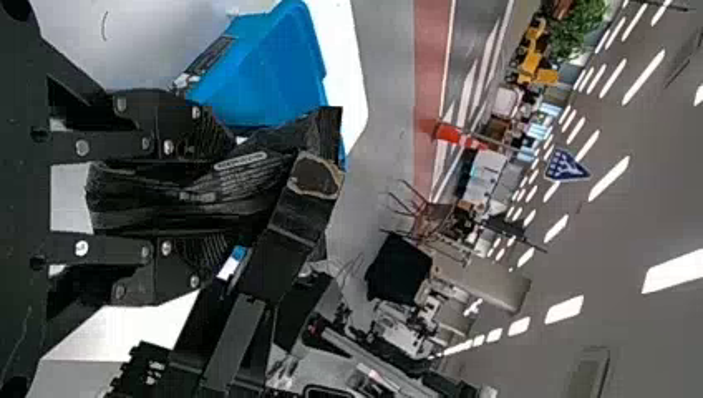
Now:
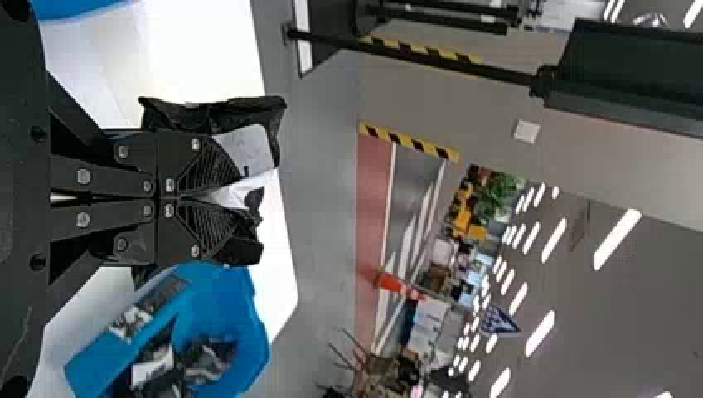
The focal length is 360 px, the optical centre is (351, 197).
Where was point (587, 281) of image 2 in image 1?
[680, 120]
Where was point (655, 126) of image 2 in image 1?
out of view
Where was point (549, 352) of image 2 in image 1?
[616, 194]
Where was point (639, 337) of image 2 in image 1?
out of view
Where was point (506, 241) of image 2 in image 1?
[578, 87]
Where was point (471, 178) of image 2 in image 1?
[545, 11]
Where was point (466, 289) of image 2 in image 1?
[526, 142]
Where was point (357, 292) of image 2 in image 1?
[415, 146]
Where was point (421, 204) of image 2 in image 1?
[484, 48]
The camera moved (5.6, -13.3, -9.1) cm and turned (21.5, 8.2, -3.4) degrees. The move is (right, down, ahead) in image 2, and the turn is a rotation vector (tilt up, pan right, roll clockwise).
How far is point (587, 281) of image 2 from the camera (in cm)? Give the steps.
Match in image 1: (680, 120)
Lens distortion: small
Corrected for the turn = (680, 120) rotated by (-21.5, -8.2, 3.4) degrees = (596, 274)
Parallax in x = 596 − 587 = 9 px, too small to triangulate
Estimated depth ≈ 466.7 cm
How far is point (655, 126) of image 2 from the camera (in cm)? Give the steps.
Match in image 1: out of view, so can't triangulate
Estimated depth ≈ 133.4 cm
